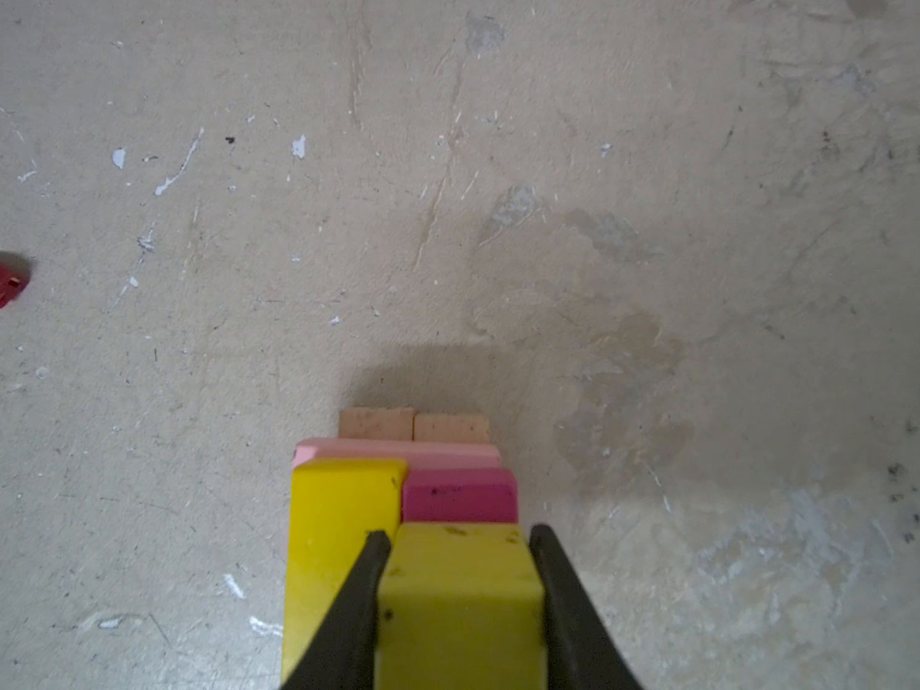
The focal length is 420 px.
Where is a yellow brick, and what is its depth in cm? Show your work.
Pixel: (460, 599)
Endpoints: (377, 606), (542, 606)
Size in pixels = 542 − 377 = 165 px
Physical size ≈ 2.8 cm
Distance from the camera = focal length × physical size / size in pixels = 420 × 2.8 / 165 = 7.1 cm
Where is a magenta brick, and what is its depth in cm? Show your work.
Pixel: (472, 496)
Endpoints: (402, 495), (517, 495)
Size in pixels = 517 − 402 = 115 px
Physical size ≈ 2.9 cm
Distance from the camera = focal length × physical size / size in pixels = 420 × 2.9 / 115 = 10.6 cm
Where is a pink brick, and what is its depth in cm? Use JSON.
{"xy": [427, 455], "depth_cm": 11.9}
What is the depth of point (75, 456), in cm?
15.0
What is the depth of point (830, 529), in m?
0.144
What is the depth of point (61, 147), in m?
0.165
